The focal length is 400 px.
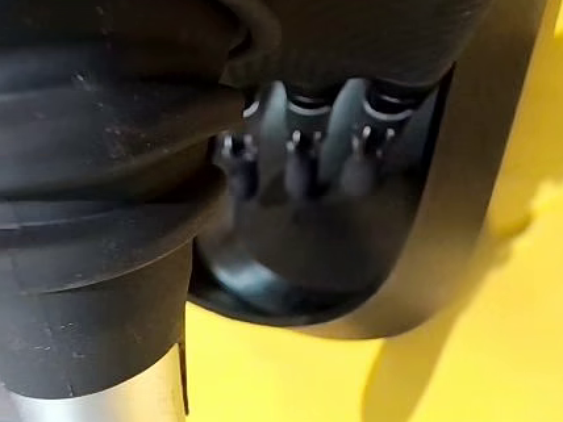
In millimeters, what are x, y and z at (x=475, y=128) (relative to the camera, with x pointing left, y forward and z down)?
(-49, 107, -21)

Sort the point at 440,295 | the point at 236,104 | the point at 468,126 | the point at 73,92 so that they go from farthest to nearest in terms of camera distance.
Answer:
the point at 440,295
the point at 468,126
the point at 236,104
the point at 73,92

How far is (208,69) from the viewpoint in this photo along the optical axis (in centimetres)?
6.2

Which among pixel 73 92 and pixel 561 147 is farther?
pixel 561 147

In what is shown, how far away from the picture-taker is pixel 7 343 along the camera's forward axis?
0.062 m

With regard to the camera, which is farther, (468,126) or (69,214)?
(468,126)

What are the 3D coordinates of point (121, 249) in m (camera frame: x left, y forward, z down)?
(0.024, 0.057, 0.006)

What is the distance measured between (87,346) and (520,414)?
115 millimetres

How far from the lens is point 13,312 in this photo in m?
0.059

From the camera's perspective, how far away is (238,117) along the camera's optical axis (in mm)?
72

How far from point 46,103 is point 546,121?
131 millimetres

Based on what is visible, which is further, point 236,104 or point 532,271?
point 532,271

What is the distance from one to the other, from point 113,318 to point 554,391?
114 mm

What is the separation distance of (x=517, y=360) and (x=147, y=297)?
10.5 centimetres

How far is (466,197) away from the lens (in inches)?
4.62

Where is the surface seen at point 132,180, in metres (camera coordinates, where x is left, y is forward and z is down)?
(0.022, 0.057, -0.004)

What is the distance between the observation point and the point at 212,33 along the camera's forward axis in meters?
0.059

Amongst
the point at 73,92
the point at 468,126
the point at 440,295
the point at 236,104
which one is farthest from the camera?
the point at 440,295

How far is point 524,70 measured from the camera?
0.355ft

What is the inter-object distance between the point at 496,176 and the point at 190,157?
9.4 cm

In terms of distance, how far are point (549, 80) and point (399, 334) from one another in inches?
3.60

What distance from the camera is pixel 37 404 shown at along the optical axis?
0.068m

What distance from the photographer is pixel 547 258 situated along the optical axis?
0.116 m
